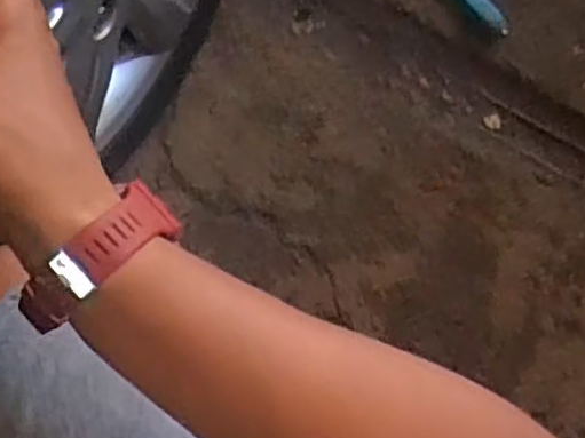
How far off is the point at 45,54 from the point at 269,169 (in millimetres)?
553

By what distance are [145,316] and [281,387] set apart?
0.06 metres

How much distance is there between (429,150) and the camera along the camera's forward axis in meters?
0.91

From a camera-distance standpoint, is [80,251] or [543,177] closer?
[80,251]

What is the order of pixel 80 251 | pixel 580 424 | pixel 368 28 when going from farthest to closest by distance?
1. pixel 368 28
2. pixel 580 424
3. pixel 80 251

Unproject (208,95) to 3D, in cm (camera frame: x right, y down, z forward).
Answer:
(-9.4, -13.8, 89.3)

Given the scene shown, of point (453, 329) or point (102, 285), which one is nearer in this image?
point (102, 285)

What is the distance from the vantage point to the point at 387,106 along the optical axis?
914 mm

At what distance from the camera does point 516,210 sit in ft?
2.92

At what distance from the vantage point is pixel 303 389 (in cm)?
31.9

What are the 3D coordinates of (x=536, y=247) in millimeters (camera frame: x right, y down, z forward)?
(263, 32, 883)

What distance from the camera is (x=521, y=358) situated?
2.809 ft

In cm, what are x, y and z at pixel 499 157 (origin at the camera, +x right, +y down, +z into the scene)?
(22.8, -6.7, 90.4)

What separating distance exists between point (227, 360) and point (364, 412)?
0.06 meters

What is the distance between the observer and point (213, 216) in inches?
34.10

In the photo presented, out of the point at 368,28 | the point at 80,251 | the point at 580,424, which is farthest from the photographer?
the point at 368,28

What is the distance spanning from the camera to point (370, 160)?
2.953ft

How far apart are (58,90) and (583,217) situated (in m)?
0.70

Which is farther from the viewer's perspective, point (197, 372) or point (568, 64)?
point (568, 64)

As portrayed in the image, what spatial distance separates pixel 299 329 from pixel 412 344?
0.53m

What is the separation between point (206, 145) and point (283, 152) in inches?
3.38

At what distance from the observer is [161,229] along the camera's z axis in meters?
0.35

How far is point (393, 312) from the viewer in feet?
2.80
